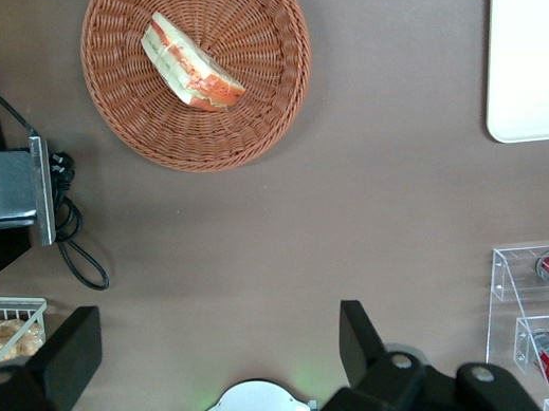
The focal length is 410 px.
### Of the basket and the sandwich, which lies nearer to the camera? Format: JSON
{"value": "sandwich"}

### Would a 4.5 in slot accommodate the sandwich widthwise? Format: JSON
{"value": true}

